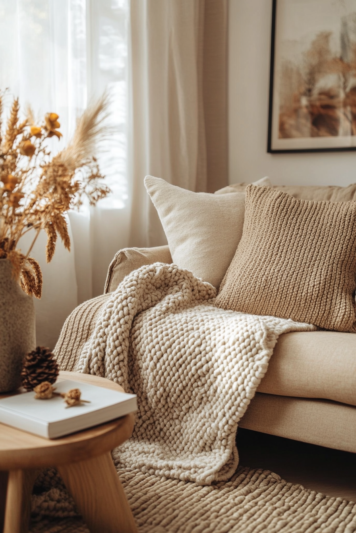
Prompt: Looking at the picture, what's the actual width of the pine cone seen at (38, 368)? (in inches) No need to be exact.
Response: Around 4 in.

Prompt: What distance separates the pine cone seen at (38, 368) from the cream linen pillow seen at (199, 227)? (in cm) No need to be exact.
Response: Around 109 cm.

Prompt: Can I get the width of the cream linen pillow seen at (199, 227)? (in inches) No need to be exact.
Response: Around 16 in.

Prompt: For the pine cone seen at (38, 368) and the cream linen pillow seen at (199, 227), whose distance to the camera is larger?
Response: The cream linen pillow.

